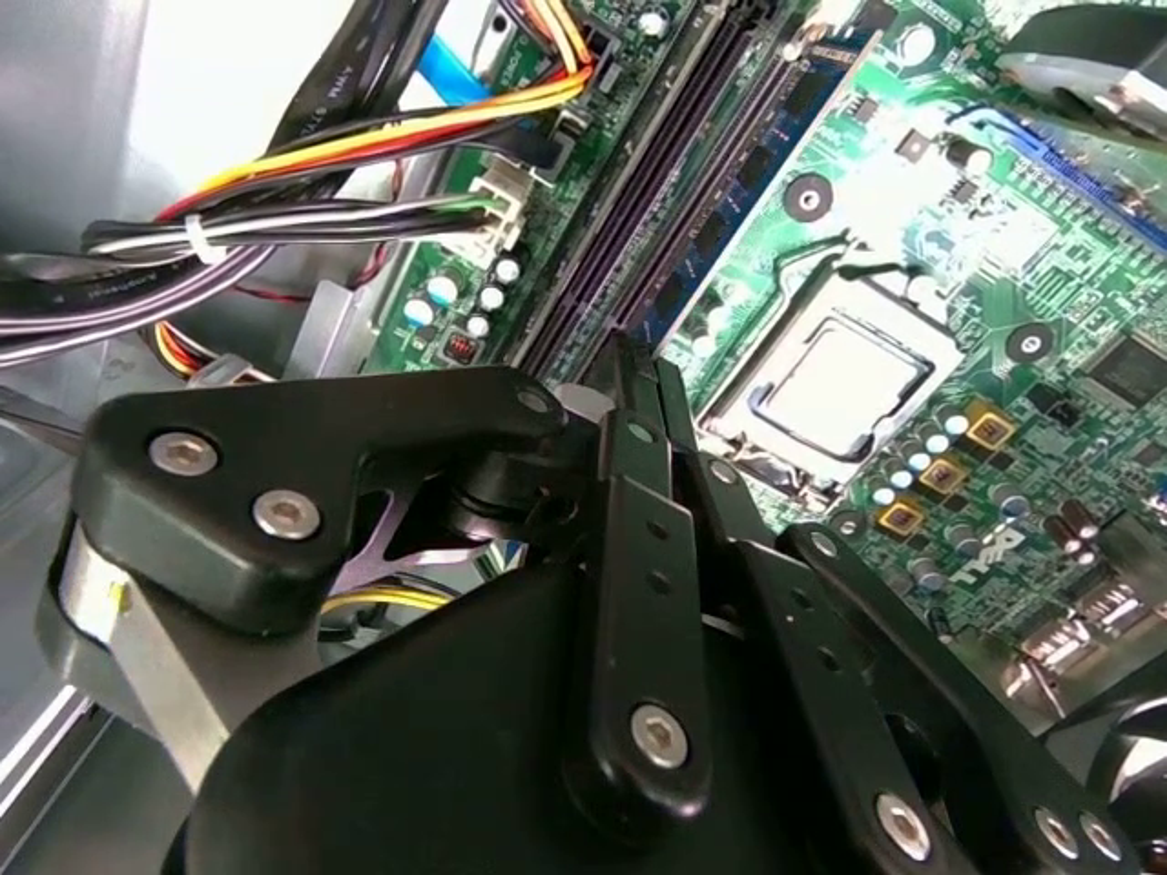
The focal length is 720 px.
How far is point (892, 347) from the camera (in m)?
0.193
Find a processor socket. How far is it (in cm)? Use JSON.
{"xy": [852, 360], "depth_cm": 19.5}
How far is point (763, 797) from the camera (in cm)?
7.1
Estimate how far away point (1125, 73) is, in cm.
10.4
